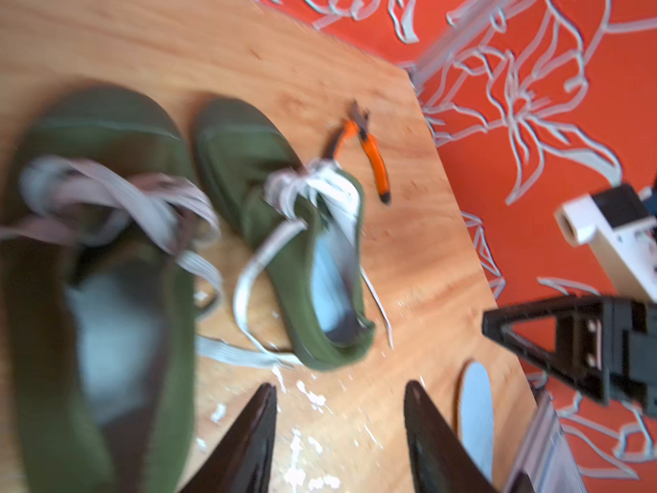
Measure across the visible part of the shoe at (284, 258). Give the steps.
True size ≈ 21.2 cm
Edge pixels: (279, 131), (289, 364)
Size in the image = √((289 − 279)² + (364 − 131)²) = 233 px
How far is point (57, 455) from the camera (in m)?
0.130
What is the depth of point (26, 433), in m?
0.131
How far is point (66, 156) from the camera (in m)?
0.175
